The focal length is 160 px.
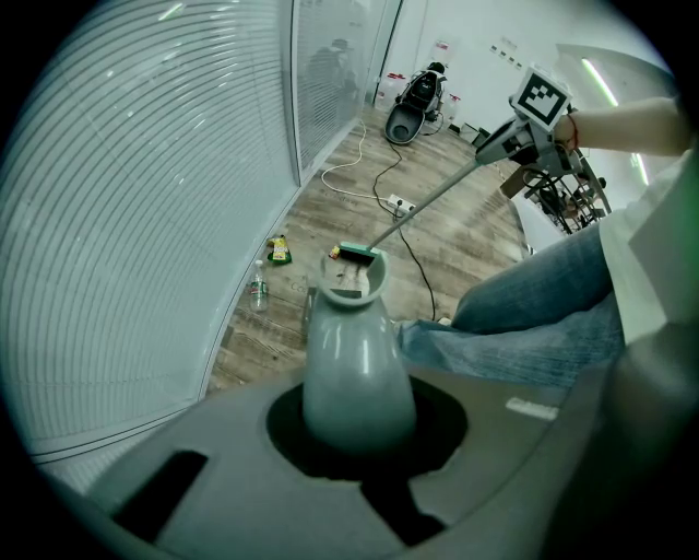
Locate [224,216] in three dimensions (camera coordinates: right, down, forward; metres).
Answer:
(-0.439, -0.215, 0.463)

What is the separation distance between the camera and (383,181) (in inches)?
41.20

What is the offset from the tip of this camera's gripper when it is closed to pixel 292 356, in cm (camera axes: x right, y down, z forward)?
(-25.8, 27.1, 51.8)

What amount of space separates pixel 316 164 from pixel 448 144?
176.4cm

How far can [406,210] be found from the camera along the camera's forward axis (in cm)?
93.8

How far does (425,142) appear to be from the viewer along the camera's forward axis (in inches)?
55.49

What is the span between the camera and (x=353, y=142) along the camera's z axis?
3.866 feet

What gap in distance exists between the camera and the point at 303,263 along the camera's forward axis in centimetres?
76.8

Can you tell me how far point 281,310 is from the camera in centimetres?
68.2

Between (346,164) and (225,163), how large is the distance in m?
0.904

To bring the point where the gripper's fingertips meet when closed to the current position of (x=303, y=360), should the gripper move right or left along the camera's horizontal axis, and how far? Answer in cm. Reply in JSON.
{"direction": "left", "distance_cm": 21.2}

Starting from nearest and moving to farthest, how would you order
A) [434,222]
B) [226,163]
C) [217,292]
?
1. [226,163]
2. [217,292]
3. [434,222]

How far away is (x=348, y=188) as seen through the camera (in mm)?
972

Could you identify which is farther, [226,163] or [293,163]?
[293,163]

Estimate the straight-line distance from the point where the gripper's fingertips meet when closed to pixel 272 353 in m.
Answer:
0.668

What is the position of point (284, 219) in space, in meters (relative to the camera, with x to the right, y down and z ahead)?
(-0.368, -0.322, 0.832)

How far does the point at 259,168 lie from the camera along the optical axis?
0.529 metres

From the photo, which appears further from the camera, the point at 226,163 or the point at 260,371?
the point at 260,371

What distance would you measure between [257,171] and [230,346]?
0.737m

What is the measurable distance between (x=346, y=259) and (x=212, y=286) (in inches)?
23.30

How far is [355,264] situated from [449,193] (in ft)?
3.431

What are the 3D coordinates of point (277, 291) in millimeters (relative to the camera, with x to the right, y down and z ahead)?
(-336, 60, 707)

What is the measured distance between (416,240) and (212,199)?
960 millimetres

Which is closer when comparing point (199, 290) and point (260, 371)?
point (199, 290)

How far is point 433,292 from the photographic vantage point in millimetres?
817

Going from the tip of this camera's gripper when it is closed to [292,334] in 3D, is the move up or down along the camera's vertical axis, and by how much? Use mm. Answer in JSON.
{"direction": "down", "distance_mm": 184}

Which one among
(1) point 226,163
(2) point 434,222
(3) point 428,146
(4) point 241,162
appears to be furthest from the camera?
(3) point 428,146
